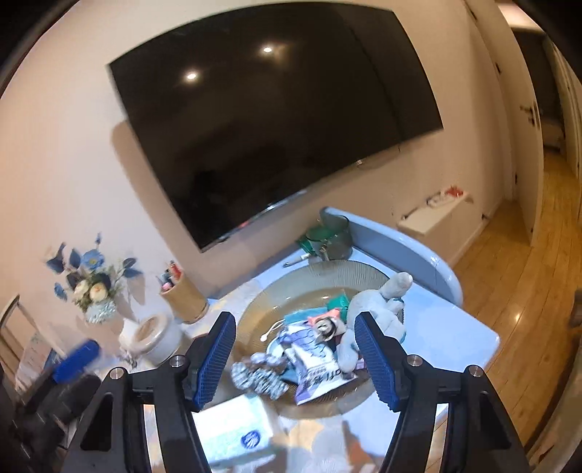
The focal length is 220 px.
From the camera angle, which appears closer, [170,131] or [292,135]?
[170,131]

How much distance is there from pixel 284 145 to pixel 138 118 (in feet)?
1.125

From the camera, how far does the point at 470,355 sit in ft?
0.738

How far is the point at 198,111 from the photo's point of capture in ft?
1.208

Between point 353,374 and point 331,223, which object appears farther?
point 331,223

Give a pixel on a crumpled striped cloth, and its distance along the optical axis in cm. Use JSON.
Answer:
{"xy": [260, 376], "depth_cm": 25.9}

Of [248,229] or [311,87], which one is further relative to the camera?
[248,229]

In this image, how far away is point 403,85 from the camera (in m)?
0.508

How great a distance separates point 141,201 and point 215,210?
21.9 centimetres

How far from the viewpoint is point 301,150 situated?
1.592ft

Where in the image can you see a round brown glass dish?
[254, 312]

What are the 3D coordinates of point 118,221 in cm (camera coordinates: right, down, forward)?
(-45.7, -9.5, 44.8)

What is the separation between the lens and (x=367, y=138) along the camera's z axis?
1.758ft

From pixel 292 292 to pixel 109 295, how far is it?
0.475m

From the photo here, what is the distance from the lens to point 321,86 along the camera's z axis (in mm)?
437

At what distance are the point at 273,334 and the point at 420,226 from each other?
706 millimetres

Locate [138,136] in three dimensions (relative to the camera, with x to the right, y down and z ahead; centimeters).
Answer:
(-32.4, -25.3, 33.7)

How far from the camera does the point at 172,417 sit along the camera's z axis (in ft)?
0.153

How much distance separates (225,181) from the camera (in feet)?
1.473
